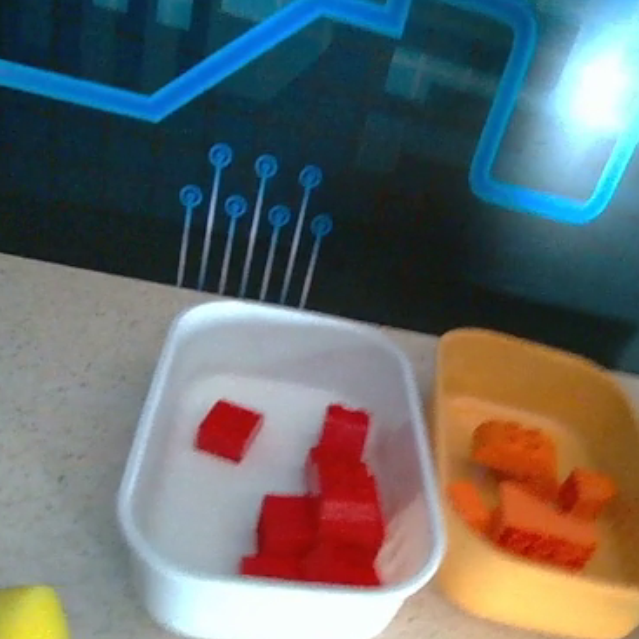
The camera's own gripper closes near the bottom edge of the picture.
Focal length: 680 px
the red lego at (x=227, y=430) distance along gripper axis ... 30.6 centimetres
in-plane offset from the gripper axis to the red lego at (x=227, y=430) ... left 11.1 centimetres; down 15.7 centimetres
